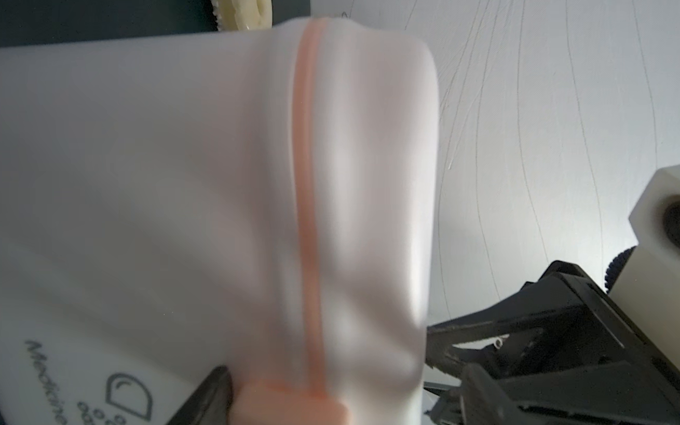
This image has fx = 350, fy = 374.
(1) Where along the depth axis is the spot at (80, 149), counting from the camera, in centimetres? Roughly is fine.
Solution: Approximately 8 centimetres.
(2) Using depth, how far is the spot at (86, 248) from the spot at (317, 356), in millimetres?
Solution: It's about 62 millimetres.
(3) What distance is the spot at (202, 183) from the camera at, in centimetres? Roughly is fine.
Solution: Estimated at 8 centimetres.
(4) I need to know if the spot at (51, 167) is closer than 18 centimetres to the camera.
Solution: Yep.
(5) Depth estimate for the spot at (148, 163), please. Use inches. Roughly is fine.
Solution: About 3 inches.
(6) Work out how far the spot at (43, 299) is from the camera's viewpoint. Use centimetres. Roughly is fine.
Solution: It's about 10 centimetres away.
